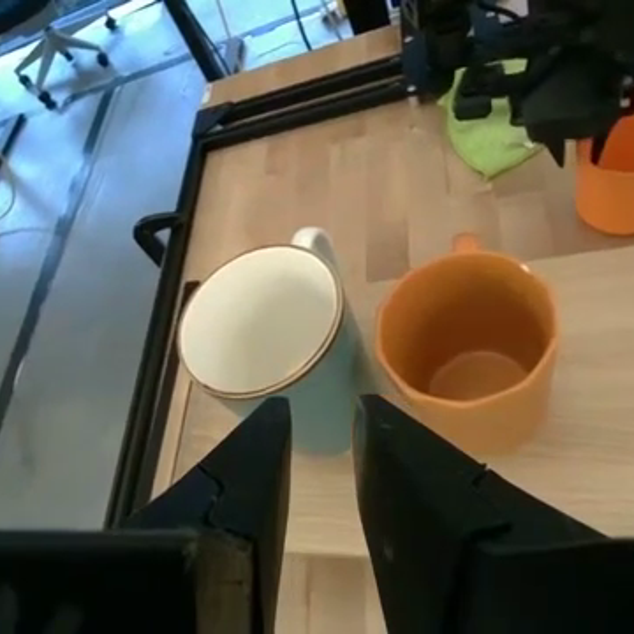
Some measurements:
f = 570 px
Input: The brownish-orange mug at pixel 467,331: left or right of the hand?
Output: The brownish-orange mug at pixel 467,331? right.
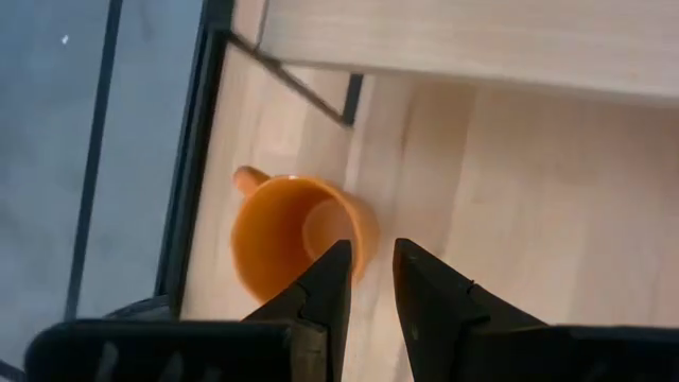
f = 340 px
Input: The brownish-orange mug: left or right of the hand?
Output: The brownish-orange mug? left.
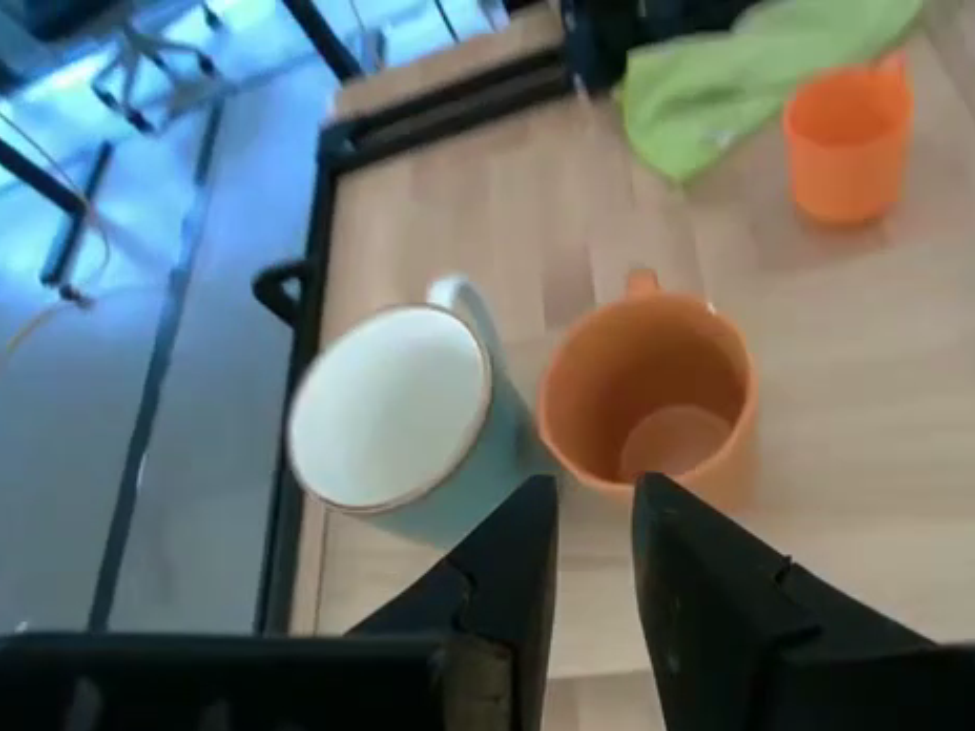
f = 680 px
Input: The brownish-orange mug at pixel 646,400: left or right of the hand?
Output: The brownish-orange mug at pixel 646,400? right.
